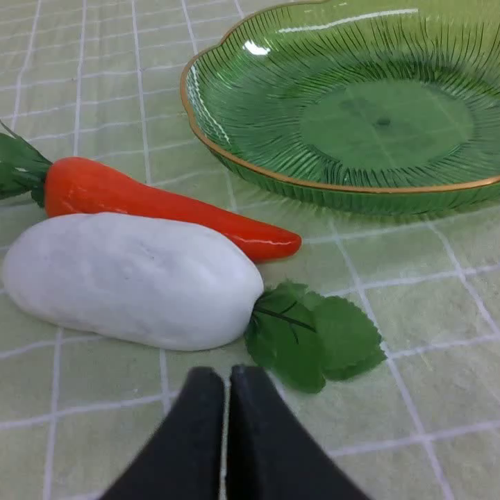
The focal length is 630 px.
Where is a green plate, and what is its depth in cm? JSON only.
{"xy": [384, 106], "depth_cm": 41.4}
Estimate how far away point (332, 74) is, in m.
0.444
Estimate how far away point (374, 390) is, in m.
0.255
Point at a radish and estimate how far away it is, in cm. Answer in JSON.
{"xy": [143, 280], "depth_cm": 25.5}
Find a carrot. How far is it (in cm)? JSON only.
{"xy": [75, 186], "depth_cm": 32.9}
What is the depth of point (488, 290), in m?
0.286
